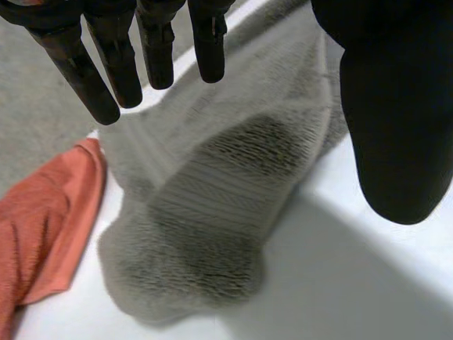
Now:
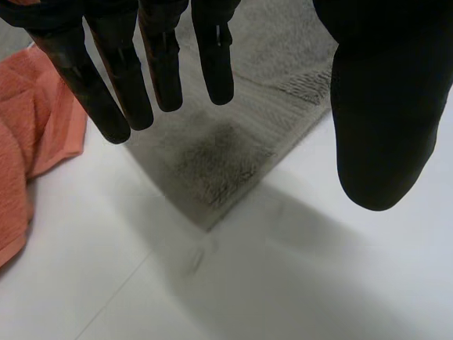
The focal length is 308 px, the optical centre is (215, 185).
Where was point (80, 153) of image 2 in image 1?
[66, 289]
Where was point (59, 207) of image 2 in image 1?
out of view
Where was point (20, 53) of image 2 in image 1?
[60, 156]
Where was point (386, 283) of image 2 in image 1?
out of view
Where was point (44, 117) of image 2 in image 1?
[53, 235]
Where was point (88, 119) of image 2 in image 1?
[87, 247]
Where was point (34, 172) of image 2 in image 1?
[25, 300]
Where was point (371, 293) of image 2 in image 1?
out of view
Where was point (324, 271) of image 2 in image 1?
out of view
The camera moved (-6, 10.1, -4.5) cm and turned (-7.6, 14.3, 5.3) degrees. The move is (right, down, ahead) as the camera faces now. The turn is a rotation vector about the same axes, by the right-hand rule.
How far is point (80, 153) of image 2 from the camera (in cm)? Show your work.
Match in image 1: (66, 289)
Lens distortion: small
Without the rotation = (66, 289) rotated by (7.6, -14.3, -5.3) degrees = (-24, 277)
Disparity in y = 277 − 153 = 124 px
Pixels from centre = 277 − 185 = 92 px
Depth = (focal length × move down − pixels from centre × move ahead) / disparity = (308 × 10.1 − 92 × (-4.5)) / 124 = (3110.8 − (-414)) / 124 = 3524.8 / 124 = 28.4 cm
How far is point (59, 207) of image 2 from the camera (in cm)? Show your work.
Match in image 1: out of view, so can't triangulate
Depth ≈ 25.2 cm
